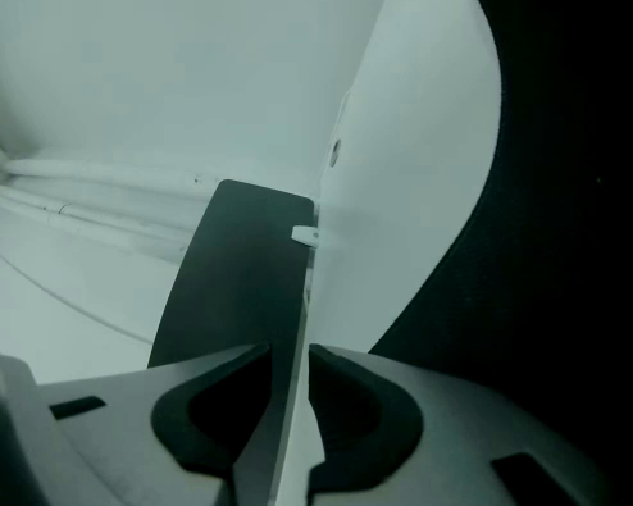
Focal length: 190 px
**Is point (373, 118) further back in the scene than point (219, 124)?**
No.

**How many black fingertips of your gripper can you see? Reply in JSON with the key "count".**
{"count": 2}

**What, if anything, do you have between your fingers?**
The edge of a thin, pale panel seems to be there.

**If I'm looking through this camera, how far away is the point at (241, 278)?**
37.6 cm.

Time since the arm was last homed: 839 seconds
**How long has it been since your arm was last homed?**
839 seconds

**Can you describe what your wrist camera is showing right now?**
Pale surfaces with a greenish tint fill much of the view, with some white pipe-like shapes on the left and a very dark area on the right. A dark, flat panel stands near the middle beside a pale panel with a curved edge. My two gripper fingers with black tips reach in from the bottom.

